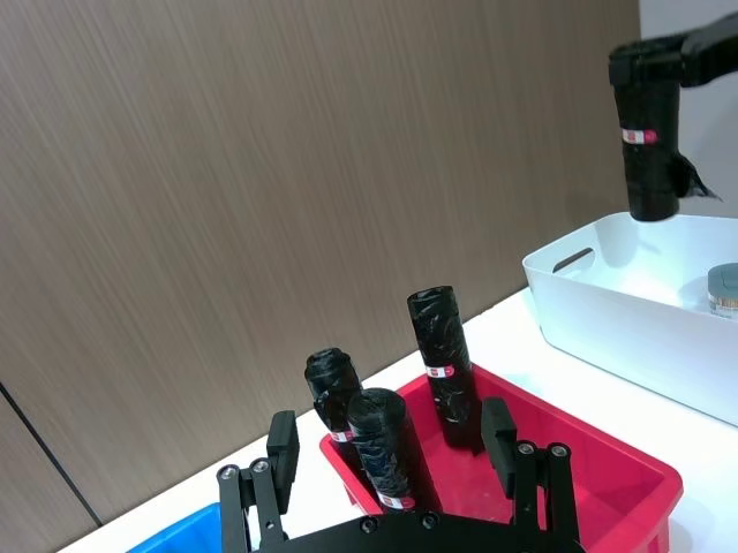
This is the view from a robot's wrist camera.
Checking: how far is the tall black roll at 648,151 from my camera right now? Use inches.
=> 15.6 inches
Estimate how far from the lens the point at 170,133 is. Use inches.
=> 18.7 inches
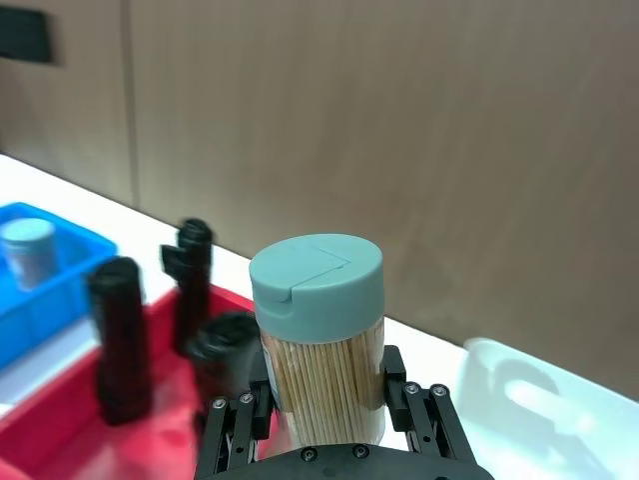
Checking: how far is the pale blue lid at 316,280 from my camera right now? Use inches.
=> 4.5 inches
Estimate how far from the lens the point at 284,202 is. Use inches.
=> 22.1 inches
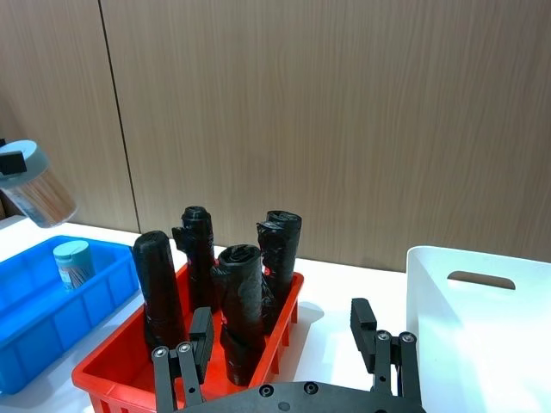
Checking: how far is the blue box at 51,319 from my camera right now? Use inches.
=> 15.9 inches
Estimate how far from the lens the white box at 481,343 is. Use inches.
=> 17.4 inches
